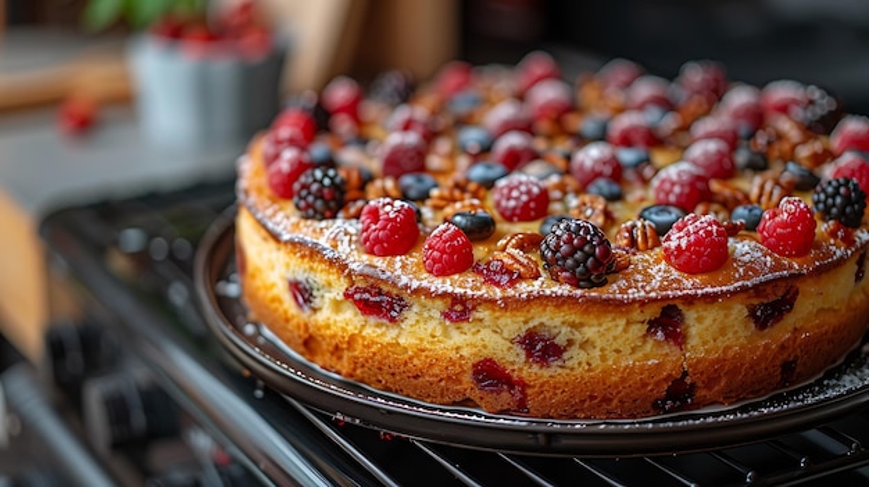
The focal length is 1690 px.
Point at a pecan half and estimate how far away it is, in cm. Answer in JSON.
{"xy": [519, 253], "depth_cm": 63.1}
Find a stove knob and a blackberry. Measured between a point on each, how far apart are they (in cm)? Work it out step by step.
Stove knob: at (127, 411), depth ≈ 73.9 cm
Blackberry: at (576, 253), depth ≈ 60.7 cm
Difference across the image ≈ 19.8 cm
Depth difference = 73.9 - 60.7 = 13.2 cm
Total distance = √(difference across the image² + depth difference²) = √(19.8² + 13.2²) = 23.8 cm
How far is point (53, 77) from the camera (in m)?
1.259
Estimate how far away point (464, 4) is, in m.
1.268
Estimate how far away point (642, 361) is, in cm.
62.7
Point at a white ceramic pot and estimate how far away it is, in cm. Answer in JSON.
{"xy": [203, 92], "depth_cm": 111.3}
